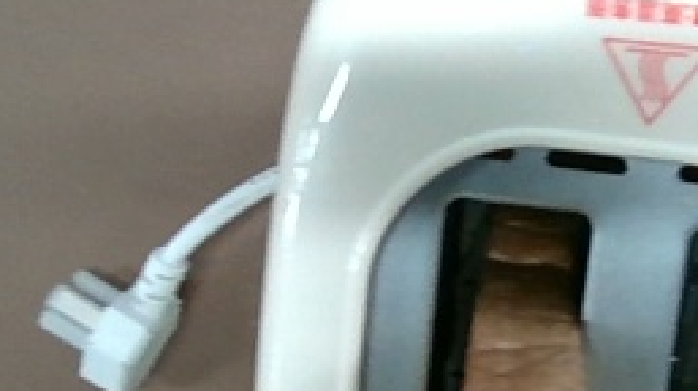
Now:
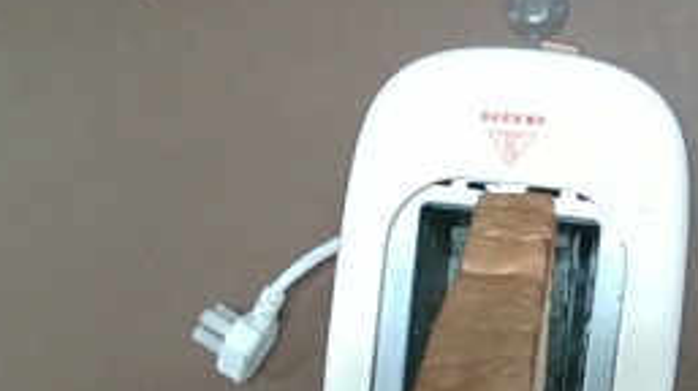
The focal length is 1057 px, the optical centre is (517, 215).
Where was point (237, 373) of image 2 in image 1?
[115, 385]
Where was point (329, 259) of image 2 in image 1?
[262, 199]
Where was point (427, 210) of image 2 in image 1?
[463, 212]
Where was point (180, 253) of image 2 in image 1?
[16, 187]
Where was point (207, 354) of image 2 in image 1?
[65, 351]
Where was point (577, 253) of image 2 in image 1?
out of view
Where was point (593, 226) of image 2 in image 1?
out of view
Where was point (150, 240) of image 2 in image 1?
out of view
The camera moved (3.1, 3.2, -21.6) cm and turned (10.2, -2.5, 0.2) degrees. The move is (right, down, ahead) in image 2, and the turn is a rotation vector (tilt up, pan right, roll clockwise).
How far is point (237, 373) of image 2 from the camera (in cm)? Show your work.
In image 1: (115, 385)
Lens distortion: small
Corrected for the turn = (115, 385) rotated by (-10.2, 2.5, -0.2) degrees = (151, 583)
Parallax in y = 583 - 373 = 210 px
Pixels from centre = 583 - 215 = 368 px
Depth = (focal length · move down - pixels from centre · move ahead) / parallax = (1057 · 3.2 - 368 · (-21.6)) / 210 = (3382.4 - (-7948.8)) / 210 = 11331.2 / 210 = 54.0 cm
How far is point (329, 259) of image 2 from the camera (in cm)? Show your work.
In image 1: (262, 199)
Lens distortion: small
Corrected for the turn = (262, 199) rotated by (-10.2, 2.5, -0.2) degrees = (308, 389)
Parallax in y = 389 - 259 = 130 px
Pixels from centre = 389 - 215 = 174 px
Depth = (focal length · move down - pixels from centre · move ahead) / parallax = (1057 · 3.2 - 174 · (-21.6)) / 130 = (3382.4 - (-3758.4)) / 130 = 7140.8 / 130 = 54.9 cm
